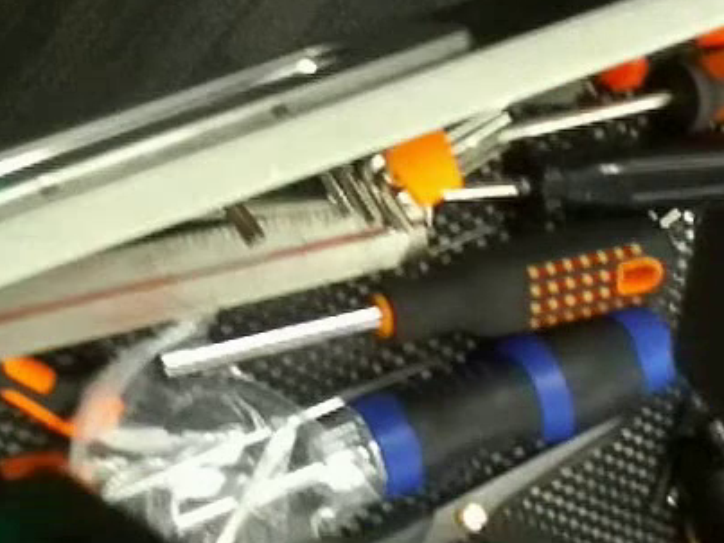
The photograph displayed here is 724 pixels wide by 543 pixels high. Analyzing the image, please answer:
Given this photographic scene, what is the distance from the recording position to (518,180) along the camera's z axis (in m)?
0.524

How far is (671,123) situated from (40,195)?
0.262 m

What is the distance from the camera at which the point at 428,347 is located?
1.774 feet

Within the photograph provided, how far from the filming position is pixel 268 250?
0.475 metres

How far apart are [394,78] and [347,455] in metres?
0.158

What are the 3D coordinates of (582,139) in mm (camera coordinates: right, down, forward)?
(83, -51, 528)

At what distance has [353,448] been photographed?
1.680ft

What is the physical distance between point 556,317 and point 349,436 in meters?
0.100

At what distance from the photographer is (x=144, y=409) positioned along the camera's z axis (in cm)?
47.9

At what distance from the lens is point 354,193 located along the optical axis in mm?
484

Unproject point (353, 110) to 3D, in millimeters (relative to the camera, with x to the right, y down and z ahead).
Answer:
(-4, -50, 413)

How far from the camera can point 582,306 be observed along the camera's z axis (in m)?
0.552

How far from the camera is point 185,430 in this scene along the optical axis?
485 millimetres

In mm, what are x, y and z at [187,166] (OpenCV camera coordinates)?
(-53, -32, 394)

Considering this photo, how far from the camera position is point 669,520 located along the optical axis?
0.641 metres
